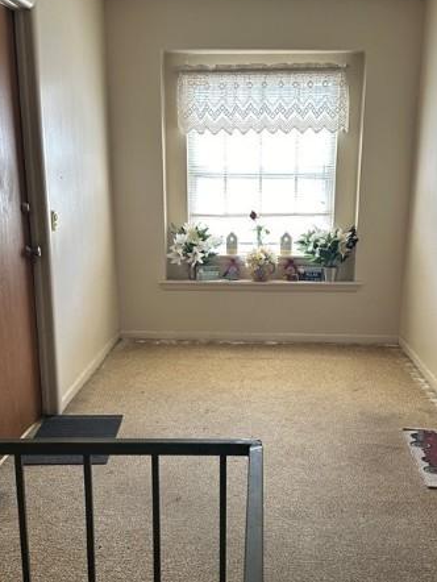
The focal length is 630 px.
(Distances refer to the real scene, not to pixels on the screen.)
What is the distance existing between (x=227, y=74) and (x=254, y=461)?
4322 mm

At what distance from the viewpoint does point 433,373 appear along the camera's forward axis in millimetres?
4097

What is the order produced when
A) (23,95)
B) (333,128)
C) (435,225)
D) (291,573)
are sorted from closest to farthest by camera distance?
(291,573) → (23,95) → (435,225) → (333,128)

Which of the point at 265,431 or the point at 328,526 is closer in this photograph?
the point at 328,526

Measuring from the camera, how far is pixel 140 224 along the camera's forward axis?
5066 millimetres

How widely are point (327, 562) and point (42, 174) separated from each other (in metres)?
2.41

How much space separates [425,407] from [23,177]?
2626 mm

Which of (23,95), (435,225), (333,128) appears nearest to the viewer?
(23,95)

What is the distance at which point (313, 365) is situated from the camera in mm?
4534

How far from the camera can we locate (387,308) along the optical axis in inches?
199

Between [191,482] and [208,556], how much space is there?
571 mm

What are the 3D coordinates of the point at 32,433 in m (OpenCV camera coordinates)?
(-0.99, 0.77, 3.35)

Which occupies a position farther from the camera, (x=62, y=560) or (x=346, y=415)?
(x=346, y=415)

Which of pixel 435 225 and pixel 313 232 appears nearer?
pixel 435 225

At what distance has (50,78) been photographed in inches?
141

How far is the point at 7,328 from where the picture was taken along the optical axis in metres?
3.12

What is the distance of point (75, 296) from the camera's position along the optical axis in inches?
159

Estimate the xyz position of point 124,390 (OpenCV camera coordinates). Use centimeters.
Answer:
(-60, 64, 403)

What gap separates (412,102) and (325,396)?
2.36 meters

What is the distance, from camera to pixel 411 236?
4.80m

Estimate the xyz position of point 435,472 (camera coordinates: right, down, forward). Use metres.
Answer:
(1.02, 0.85, 2.90)

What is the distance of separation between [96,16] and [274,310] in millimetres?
2489

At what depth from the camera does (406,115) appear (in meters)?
4.79
